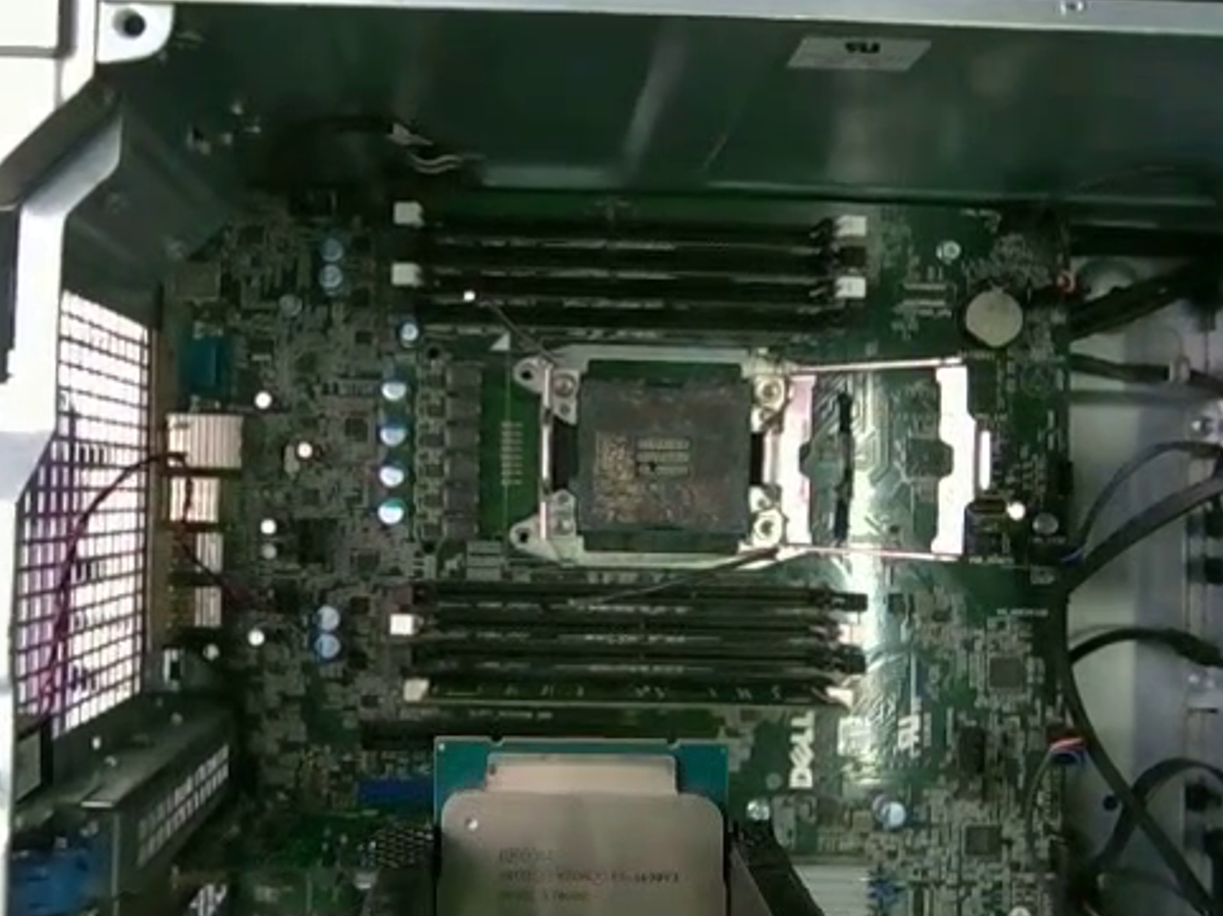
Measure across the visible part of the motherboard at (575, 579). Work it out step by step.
Real size ≈ 29.2 cm
Opposite edges: (193, 568), (1050, 594)
Apparent size = √((1050 - 193)² + (594 - 568)²) = 857 px
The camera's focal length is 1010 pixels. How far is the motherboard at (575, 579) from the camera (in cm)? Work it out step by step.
Distance = focal length · real size / apparent size = 1010 · 29.2 / 857 = 34.4 cm
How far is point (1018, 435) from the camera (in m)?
0.351
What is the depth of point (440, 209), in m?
0.345
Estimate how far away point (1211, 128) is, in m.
0.277
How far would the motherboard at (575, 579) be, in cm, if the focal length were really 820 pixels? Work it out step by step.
Distance = focal length · real size / apparent size = 820 · 29.2 / 857 = 27.9 cm
